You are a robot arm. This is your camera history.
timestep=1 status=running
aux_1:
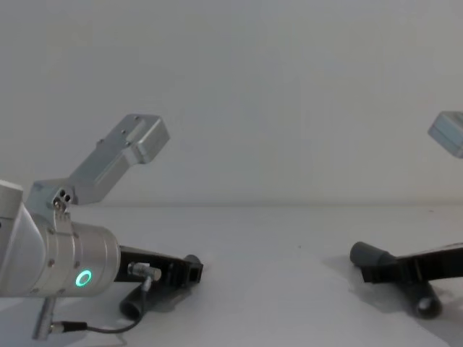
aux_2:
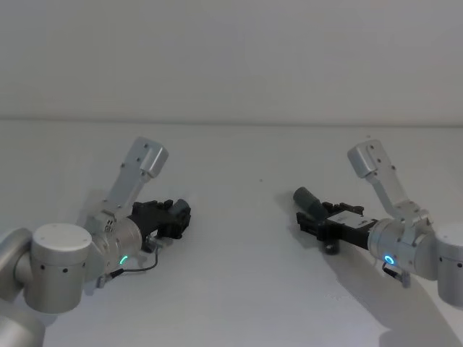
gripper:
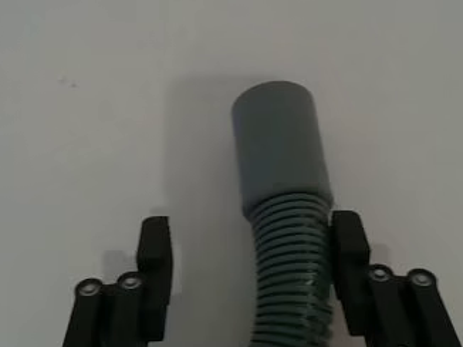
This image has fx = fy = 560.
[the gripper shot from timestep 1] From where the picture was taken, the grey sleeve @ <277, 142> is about 16.5 cm away.
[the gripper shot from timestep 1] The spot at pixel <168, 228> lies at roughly 16.5 cm from the camera.
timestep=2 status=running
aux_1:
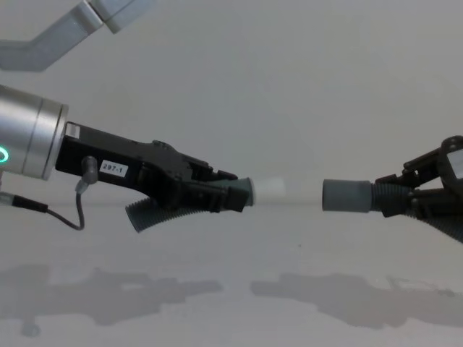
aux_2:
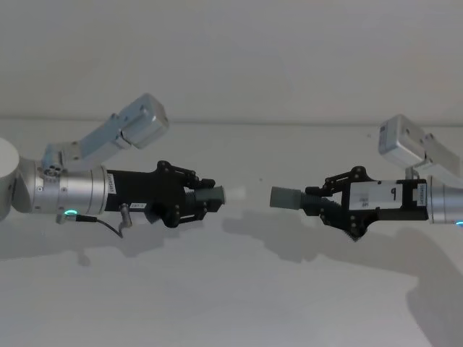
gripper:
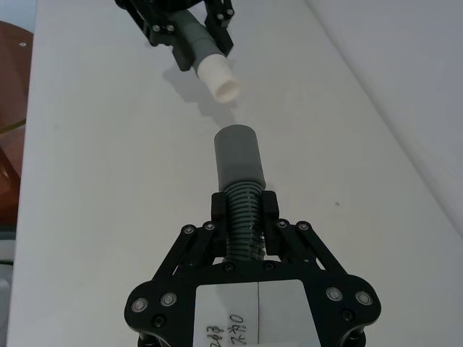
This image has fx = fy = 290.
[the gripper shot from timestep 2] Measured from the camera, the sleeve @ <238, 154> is 17.9 cm away.
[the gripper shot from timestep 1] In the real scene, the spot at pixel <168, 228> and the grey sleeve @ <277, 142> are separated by 4.1 cm, point to point.
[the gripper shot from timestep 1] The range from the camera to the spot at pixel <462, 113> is 18.4 cm.
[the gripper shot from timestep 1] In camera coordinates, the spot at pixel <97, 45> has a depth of 20.4 cm.
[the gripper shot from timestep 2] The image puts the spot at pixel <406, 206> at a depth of 33.1 cm.
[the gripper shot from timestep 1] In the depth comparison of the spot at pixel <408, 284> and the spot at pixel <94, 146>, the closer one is the spot at pixel <408, 284>.
